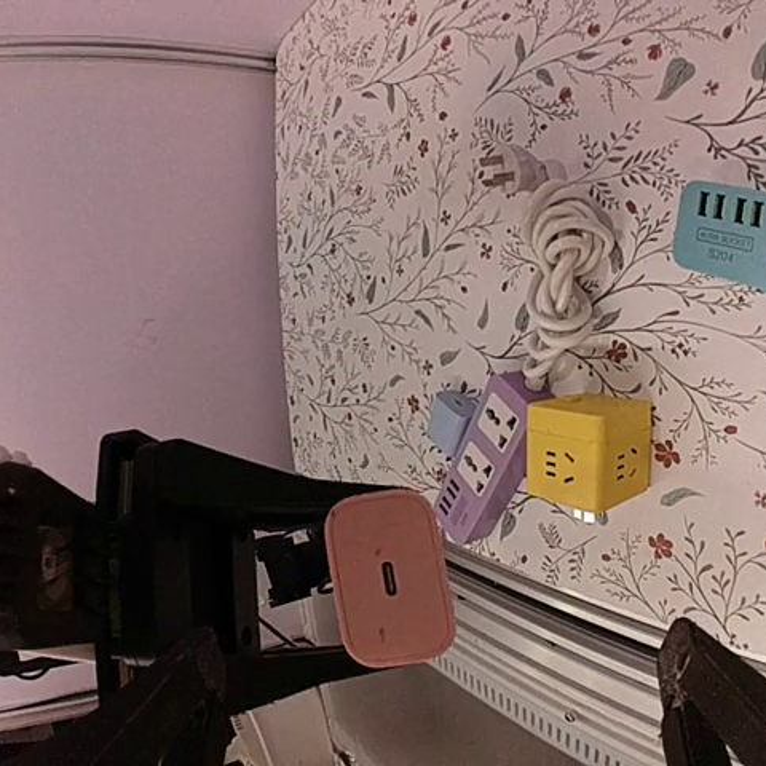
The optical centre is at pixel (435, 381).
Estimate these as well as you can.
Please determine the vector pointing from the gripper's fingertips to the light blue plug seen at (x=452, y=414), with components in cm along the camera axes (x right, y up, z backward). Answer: (1.3, 2.5, -35.8)
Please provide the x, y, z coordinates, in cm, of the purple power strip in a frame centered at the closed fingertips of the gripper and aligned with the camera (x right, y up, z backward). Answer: (4.1, -0.9, -31.7)
